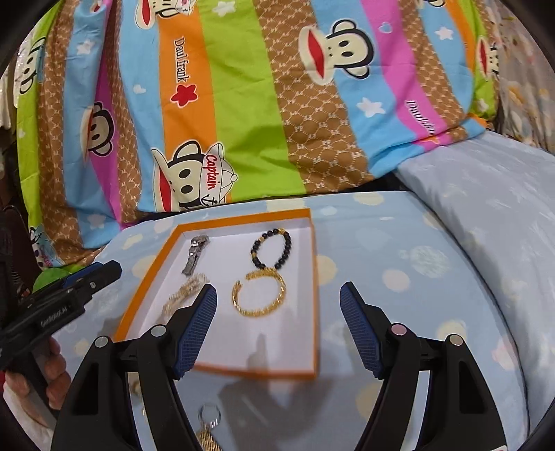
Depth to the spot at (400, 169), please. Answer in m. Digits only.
0.331
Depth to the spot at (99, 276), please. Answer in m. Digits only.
0.135
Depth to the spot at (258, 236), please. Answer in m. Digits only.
0.298
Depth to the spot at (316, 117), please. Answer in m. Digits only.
0.392
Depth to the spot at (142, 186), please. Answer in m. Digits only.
0.466
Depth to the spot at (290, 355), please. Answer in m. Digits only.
0.162
